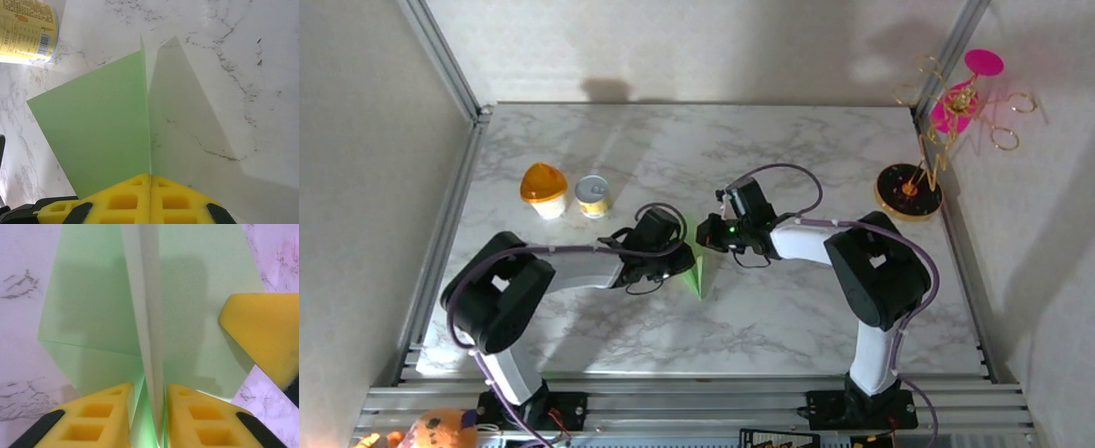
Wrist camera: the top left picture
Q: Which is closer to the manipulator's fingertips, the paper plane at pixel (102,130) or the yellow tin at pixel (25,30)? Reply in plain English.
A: Of the paper plane at pixel (102,130) and the yellow tin at pixel (25,30), the one the claw is nearest to is the paper plane.
